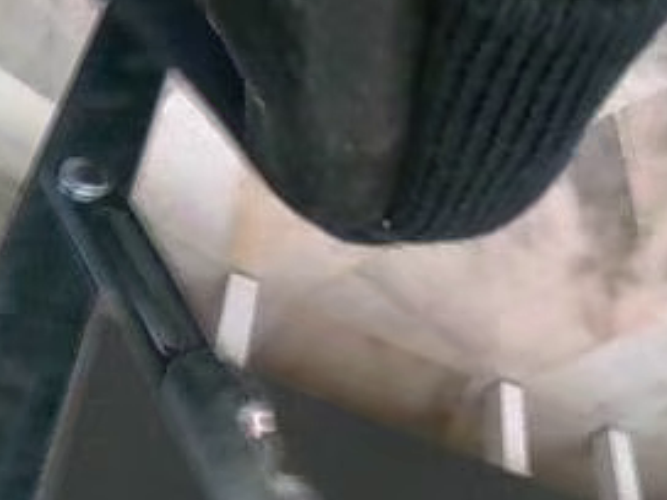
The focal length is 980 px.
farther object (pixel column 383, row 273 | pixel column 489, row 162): Pixel column 383, row 273.
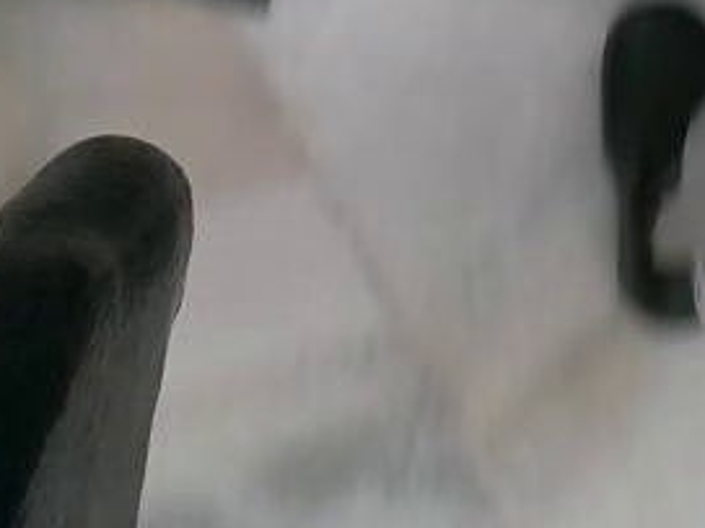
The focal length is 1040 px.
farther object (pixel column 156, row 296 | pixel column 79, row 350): Pixel column 156, row 296.
